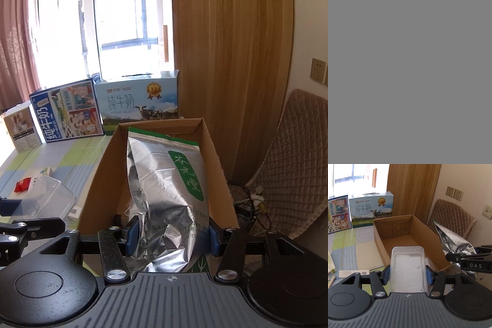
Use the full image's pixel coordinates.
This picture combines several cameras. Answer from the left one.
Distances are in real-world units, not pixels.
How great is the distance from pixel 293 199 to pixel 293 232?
4.79 inches

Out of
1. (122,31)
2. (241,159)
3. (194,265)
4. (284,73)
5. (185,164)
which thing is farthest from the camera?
(122,31)

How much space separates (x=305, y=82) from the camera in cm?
52.9

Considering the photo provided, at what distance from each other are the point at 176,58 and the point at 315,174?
623mm

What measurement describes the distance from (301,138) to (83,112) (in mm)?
785

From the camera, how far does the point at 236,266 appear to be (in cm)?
5.9

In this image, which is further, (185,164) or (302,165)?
(302,165)

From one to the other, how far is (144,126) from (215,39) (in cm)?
44.3

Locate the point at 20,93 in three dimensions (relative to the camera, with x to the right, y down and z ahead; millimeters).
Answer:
(-1328, -670, 1294)

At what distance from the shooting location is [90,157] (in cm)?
58.1

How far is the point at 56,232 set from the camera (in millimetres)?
137

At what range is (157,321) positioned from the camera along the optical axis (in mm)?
36

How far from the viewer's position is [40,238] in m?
0.118

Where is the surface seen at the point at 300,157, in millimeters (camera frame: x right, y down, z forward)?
(485, -31, 552)

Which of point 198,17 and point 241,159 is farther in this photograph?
point 241,159

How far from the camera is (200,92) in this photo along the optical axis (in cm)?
69.8

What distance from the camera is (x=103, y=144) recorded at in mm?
636
